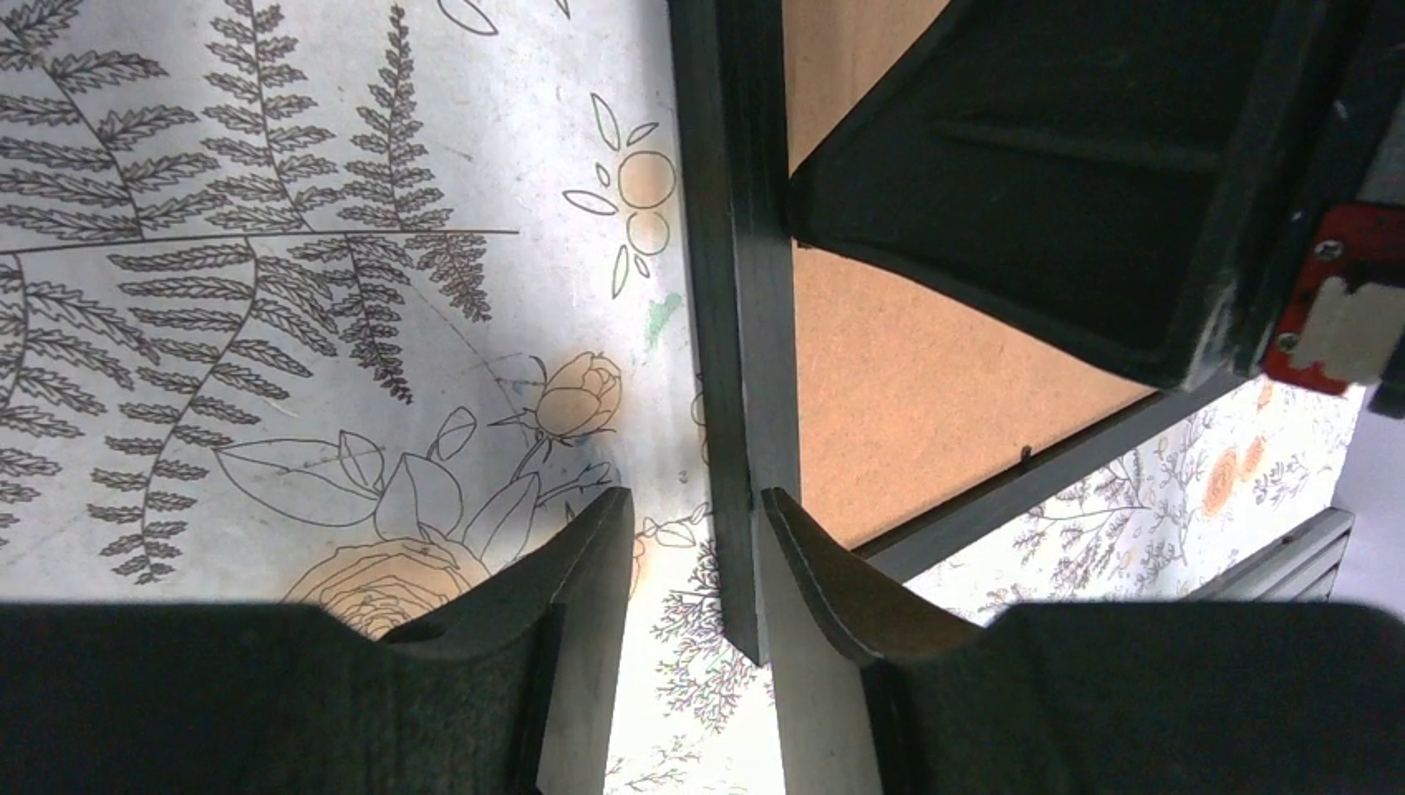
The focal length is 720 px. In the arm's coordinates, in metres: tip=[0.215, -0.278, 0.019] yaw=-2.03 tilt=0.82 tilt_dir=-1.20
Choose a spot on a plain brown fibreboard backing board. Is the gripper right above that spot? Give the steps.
Plain brown fibreboard backing board: pixel (933, 390)
Spot straight below the gripper: (665, 477)
Error right in the image ≈ 0.081 m
Error up in the image ≈ 0.009 m
Image right, in the arm's axes = (cos(yaw), sin(yaw)) = (cos(-2.03), sin(-2.03)) = (-0.443, -0.896)
Image up, in the arm's axes = (-sin(yaw), cos(yaw)) = (0.896, -0.443)
Move = error right · image right + error up · image up = 0.081 · (-0.443, -0.896) + 0.009 · (0.896, -0.443) = (-0.028, -0.077) m
Goal = tip + move = (0.215, -0.278) + (-0.028, -0.077) = (0.187, -0.355) m
Length of the move = √((-0.028)² + (-0.077)²) = 0.082 m
Lined up (within 0.02 m)? 0.082 ≥ 0.02, so no
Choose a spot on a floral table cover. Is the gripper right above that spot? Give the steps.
Floral table cover: pixel (348, 335)
Spot straight below the gripper: (665, 477)
Error right in the image ≈ -0.060 m
Error up in the image ≈ 0.040 m
Image right, in the arm's axes = (cos(yaw), sin(yaw)) = (cos(-2.03), sin(-2.03)) = (-0.443, -0.896)
Image up, in the arm's axes = (-sin(yaw), cos(yaw)) = (0.896, -0.443)
Move = error right · image right + error up · image up = -0.060 · (-0.443, -0.896) + 0.040 · (0.896, -0.443) = (0.062, 0.036) m
Goal = tip + move = (0.215, -0.278) + (0.062, 0.036) = (0.277, -0.242) m
Length of the move = √(0.062² + 0.036²) = 0.072 m
Lined up (within 0.02 m)? 0.072 ≥ 0.02, so no
